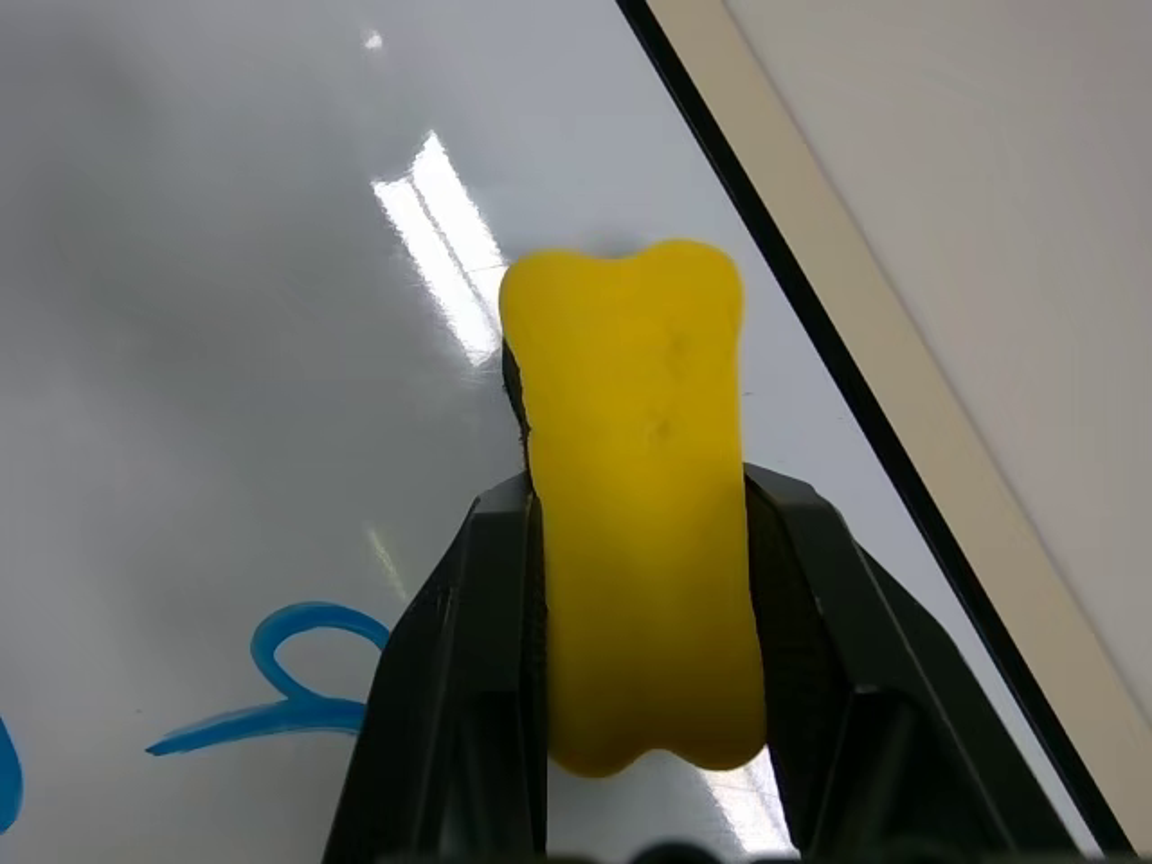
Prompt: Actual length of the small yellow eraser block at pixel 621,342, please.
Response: Physically, the small yellow eraser block at pixel 621,342 is about 60mm in length.

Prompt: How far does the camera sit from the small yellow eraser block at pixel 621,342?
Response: The camera sees the small yellow eraser block at pixel 621,342 at a depth of 92mm.

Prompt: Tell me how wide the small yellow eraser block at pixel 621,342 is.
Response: The small yellow eraser block at pixel 621,342 is roughly 24mm across.

